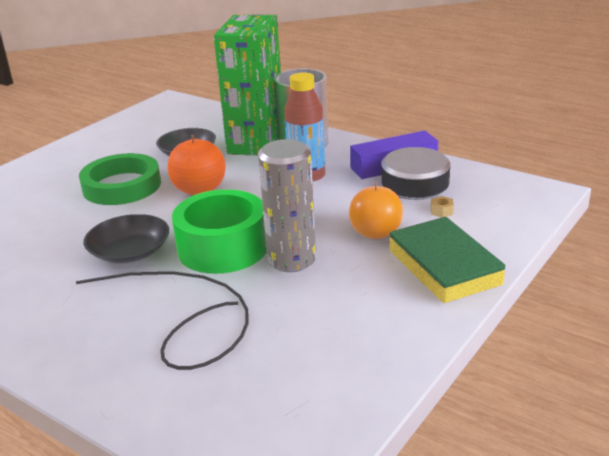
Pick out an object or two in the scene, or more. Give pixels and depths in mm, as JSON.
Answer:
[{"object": "box", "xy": [248, 81], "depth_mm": 1018}]

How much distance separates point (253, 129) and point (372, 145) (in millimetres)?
168

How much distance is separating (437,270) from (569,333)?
1145 millimetres

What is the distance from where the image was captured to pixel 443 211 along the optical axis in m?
0.898

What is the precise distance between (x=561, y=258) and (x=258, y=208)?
4.645ft

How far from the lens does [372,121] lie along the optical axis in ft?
9.537

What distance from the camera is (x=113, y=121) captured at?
120.8 cm

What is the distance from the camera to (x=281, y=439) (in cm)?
61.6

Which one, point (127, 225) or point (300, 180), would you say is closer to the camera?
point (300, 180)

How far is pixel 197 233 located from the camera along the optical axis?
80.6 centimetres

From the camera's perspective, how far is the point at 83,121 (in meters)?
3.051

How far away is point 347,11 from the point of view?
4.153 metres

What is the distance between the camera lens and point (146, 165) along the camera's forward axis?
1.023m

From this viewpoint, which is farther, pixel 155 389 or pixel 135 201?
pixel 135 201

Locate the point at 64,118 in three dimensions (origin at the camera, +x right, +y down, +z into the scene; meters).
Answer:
(-0.961, -0.440, 3.087)

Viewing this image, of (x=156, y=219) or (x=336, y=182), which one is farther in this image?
(x=336, y=182)

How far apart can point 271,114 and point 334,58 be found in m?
2.577

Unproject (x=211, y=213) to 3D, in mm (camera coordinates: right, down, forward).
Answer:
(-106, -17, 886)
